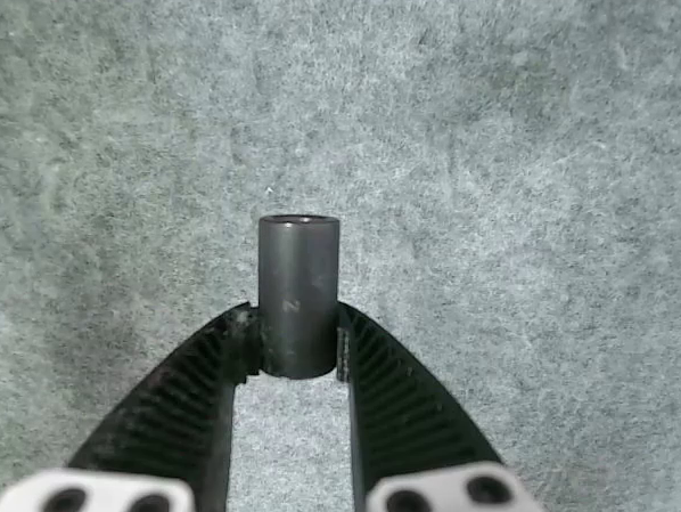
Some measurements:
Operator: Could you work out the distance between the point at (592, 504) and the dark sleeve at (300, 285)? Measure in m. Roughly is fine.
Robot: 0.23
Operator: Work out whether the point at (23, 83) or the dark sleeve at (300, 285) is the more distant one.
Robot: point at (23, 83)
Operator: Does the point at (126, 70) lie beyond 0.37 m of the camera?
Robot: nope
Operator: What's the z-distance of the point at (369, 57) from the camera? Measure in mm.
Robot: 167
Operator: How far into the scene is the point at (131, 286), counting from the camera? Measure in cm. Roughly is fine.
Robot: 21
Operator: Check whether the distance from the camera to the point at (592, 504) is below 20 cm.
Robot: nope
